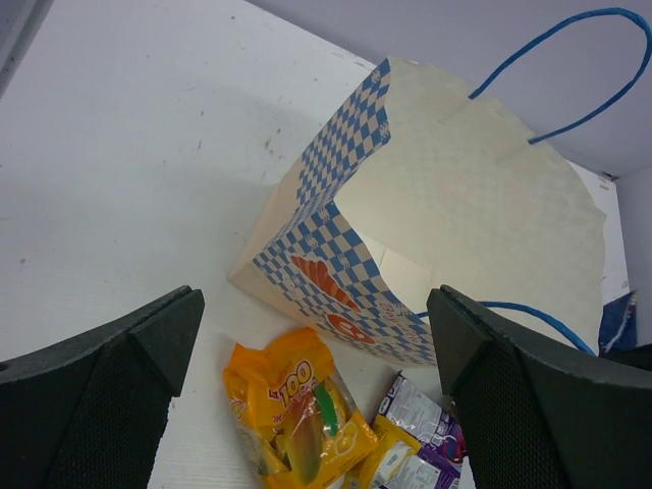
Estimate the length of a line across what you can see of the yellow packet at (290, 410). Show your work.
Real size ≈ 12.0 cm
Edge pixels: (241, 437), (342, 382)
Size in the image = √((342 − 241)² + (437 − 382)²) = 115 px
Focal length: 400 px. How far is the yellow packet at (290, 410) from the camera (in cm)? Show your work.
Distance = focal length × real size ÷ size in the image = 400 × 12.0 ÷ 115 = 41.7 cm
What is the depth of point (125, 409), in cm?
10.6
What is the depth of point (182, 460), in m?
0.41
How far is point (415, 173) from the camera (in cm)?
46.4
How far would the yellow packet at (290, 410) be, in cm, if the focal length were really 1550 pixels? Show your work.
Distance = focal length × real size ÷ size in the image = 1550 × 12.0 ÷ 115 = 161.7 cm
